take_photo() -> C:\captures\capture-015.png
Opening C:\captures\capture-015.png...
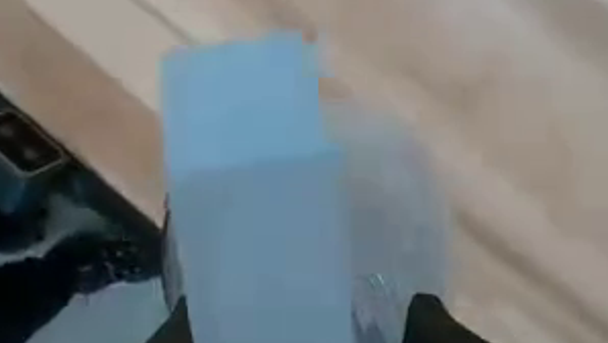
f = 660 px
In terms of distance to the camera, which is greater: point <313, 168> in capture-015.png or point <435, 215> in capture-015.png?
point <435, 215> in capture-015.png
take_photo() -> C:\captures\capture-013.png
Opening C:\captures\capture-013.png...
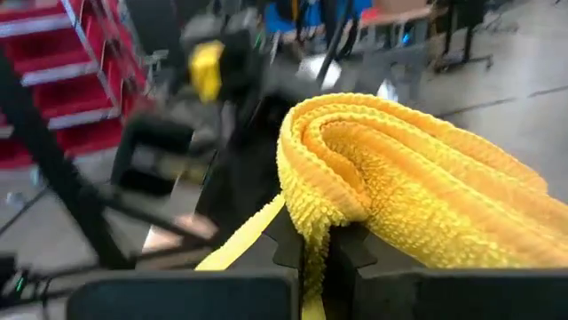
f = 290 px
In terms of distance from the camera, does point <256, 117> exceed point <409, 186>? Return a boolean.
True
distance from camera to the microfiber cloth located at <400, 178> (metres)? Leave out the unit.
0.081
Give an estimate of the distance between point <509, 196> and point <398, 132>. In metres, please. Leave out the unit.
0.036
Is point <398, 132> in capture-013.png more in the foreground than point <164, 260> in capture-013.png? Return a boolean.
True
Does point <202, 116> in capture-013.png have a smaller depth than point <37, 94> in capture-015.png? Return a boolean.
True
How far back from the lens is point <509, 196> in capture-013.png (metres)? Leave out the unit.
0.082
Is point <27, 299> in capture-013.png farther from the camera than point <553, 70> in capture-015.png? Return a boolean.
True
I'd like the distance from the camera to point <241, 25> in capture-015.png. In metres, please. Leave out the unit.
0.338
